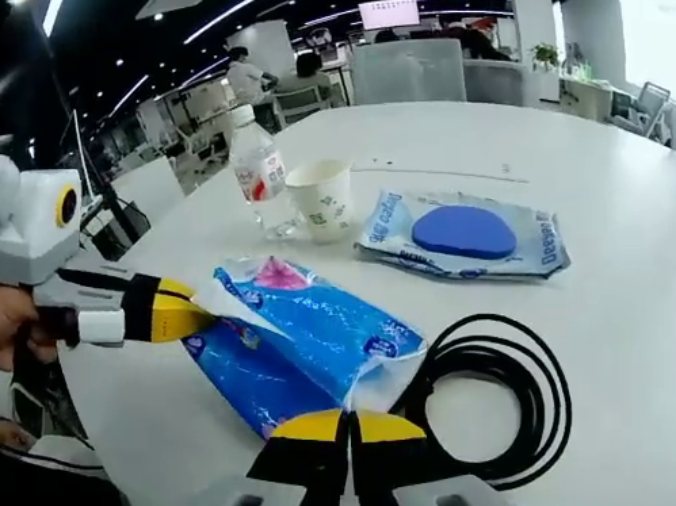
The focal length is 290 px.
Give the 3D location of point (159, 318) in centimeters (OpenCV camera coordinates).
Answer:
(-11.3, 3.8, 15.2)

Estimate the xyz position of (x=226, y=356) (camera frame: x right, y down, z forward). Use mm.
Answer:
(-70, 63, 162)

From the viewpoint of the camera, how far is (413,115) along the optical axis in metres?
0.762

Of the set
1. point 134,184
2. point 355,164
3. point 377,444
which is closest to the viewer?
point 377,444

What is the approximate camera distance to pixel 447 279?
0.262 m

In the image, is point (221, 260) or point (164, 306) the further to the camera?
point (221, 260)

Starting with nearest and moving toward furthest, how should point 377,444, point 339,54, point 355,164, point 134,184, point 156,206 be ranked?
point 377,444
point 355,164
point 134,184
point 156,206
point 339,54

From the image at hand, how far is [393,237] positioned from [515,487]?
0.268 metres

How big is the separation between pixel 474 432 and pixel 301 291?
5.98 inches

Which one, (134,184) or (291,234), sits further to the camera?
(134,184)

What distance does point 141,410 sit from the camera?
218 millimetres

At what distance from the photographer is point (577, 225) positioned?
271 millimetres

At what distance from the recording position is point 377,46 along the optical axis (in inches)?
39.81

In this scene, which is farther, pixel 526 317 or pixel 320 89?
pixel 320 89

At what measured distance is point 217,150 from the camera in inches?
166.84

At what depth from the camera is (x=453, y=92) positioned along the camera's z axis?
958mm

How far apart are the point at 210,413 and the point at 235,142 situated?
287mm

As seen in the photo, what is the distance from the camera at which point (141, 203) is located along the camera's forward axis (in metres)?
1.713

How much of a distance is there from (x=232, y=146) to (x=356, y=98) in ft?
3.377

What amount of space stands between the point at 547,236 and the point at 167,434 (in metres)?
0.432

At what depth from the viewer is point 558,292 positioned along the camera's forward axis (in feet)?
0.697

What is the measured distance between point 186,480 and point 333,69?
4.062m

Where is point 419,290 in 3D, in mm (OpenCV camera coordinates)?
(77, 34, 261)
